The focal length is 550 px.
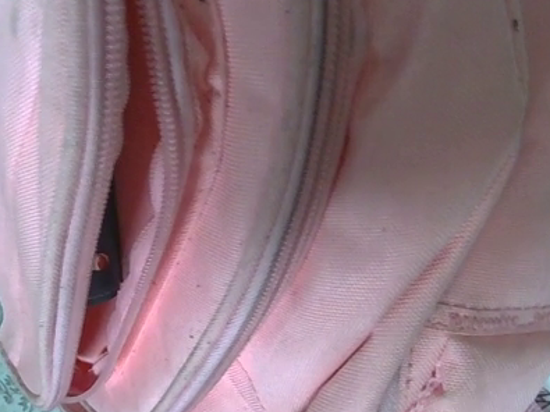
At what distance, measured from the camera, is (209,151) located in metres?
0.101

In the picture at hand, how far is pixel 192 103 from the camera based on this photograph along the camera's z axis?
99 mm

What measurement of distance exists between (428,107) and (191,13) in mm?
47

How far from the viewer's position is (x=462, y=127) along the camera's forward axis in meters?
0.107

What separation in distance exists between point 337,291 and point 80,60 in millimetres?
63

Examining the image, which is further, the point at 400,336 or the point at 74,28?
the point at 400,336

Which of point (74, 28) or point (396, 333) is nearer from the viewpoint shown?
point (74, 28)

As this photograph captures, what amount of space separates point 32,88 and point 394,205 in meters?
0.070

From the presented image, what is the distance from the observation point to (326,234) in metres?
0.106

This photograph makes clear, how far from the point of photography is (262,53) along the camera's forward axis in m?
0.096

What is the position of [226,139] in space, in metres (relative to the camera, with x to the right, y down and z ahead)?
(-0.009, -0.012, 0.100)

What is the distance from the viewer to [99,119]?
91 mm

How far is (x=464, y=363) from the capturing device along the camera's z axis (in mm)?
117

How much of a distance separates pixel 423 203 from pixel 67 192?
66 mm

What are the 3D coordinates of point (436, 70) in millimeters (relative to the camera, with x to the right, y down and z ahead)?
(31, -26, 106)

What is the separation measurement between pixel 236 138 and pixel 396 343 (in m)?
0.052

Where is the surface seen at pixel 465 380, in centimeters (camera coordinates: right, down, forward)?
(4.2, 3.8, 11.8)

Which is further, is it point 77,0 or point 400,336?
point 400,336

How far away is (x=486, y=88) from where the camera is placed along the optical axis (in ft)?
0.357

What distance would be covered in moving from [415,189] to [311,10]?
0.125 ft

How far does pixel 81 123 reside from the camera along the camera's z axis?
91mm
